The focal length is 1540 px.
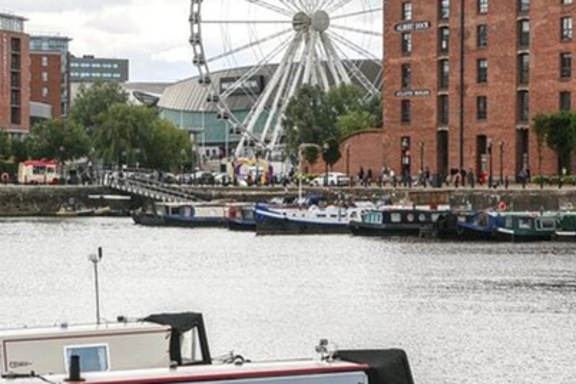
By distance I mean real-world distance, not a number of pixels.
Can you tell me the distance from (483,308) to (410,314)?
13.2 feet

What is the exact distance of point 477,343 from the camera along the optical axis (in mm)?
49527

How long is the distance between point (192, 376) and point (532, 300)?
39.5 metres

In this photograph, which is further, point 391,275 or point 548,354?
point 391,275

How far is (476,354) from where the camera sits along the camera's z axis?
153 feet

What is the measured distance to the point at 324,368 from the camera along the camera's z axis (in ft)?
93.4

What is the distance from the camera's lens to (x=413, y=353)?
46899 mm

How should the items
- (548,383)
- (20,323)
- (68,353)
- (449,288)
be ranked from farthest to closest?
(449,288) > (20,323) > (548,383) > (68,353)

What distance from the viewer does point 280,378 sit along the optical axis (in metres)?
28.1

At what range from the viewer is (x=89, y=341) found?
2991cm

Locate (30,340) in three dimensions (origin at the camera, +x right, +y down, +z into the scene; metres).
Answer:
(-4.97, 2.87, 29.51)

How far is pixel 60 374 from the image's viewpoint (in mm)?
28239

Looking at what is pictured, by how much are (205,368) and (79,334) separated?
122 inches

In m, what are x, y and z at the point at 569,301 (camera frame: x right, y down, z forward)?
(11.57, 4.52, 64.35)

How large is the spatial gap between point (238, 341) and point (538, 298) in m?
20.0

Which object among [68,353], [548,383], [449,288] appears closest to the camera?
[68,353]

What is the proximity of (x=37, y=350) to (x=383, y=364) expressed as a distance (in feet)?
21.7

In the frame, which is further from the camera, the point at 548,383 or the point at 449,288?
the point at 449,288

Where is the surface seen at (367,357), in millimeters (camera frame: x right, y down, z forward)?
(1501, 3133, 29287)

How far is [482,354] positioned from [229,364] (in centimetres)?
1921

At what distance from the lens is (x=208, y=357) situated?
30.8 metres

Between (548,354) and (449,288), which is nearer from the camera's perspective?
(548,354)

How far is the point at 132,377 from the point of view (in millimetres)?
27164
